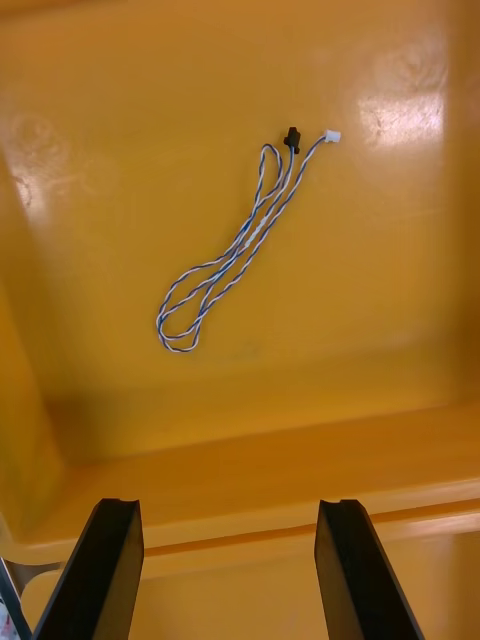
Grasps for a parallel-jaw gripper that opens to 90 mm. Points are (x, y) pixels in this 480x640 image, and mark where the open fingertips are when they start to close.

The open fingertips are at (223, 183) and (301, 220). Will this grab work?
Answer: Yes

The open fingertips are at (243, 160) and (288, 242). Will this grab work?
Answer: No

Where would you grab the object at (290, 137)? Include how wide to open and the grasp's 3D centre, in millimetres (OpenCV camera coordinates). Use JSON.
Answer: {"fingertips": [[235, 180], [296, 207]], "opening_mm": 39, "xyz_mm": [20, -73, 229]}

